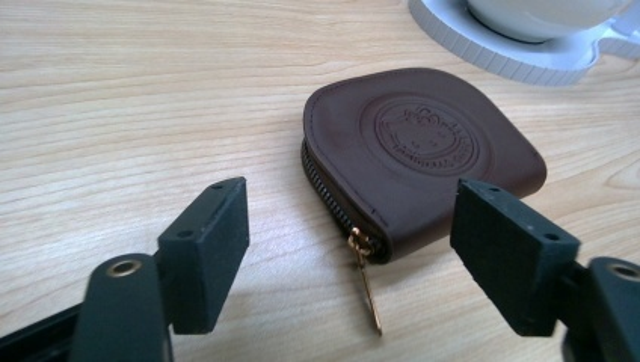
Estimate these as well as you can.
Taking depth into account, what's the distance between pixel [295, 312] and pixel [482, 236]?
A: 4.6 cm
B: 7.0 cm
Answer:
B
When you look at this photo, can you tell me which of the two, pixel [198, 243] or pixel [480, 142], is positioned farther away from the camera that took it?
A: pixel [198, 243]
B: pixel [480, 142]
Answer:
B
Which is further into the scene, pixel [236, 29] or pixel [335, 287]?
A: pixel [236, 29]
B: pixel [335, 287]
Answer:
A
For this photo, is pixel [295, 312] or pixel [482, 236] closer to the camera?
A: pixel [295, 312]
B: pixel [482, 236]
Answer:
B
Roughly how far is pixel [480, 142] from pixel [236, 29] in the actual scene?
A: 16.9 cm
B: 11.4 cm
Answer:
A
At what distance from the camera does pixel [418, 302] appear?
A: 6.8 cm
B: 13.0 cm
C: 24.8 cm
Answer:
B
